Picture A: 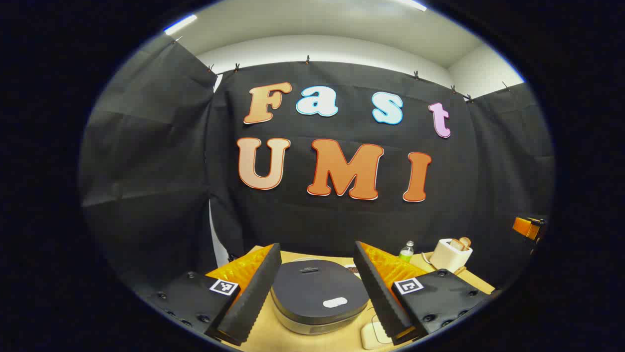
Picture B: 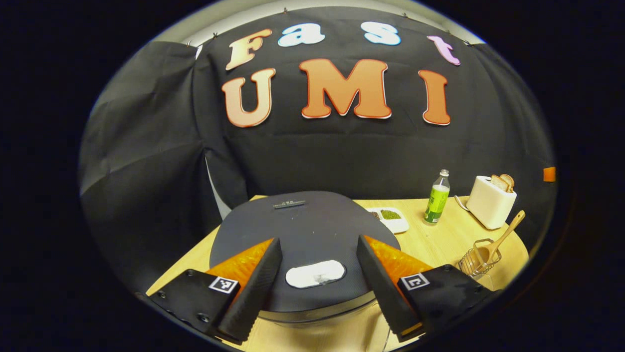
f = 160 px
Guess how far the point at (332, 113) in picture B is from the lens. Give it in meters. ~0.593 m
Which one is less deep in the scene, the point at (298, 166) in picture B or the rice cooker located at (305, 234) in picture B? the rice cooker located at (305, 234) in picture B
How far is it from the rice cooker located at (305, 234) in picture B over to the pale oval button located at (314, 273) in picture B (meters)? ~0.061 m
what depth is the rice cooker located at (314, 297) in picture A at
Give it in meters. ~0.245 m
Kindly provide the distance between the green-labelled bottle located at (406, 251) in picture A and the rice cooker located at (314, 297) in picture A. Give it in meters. ~0.487 m
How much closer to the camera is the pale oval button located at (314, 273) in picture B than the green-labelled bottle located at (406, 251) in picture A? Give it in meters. 0.404 m
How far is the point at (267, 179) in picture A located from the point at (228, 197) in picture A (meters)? ~0.370 m
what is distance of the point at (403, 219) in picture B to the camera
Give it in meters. ~0.467 m
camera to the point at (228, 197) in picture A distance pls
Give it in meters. ~0.961 m
